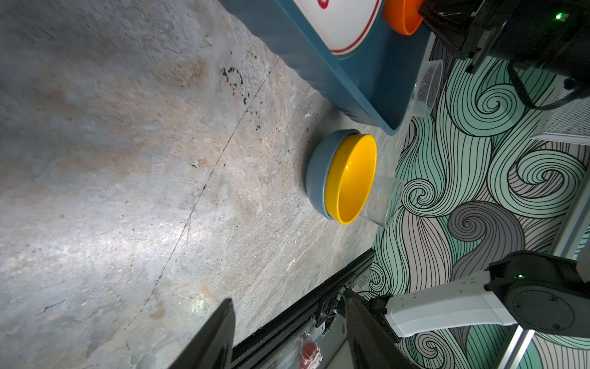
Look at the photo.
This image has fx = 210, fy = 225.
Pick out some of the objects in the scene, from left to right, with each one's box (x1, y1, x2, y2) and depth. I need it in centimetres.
1. white plate: [293, 0, 382, 56], 19.4 cm
2. blue-gray bowl: [305, 129, 360, 220], 24.8 cm
3. yellow bowl: [324, 134, 377, 225], 31.2 cm

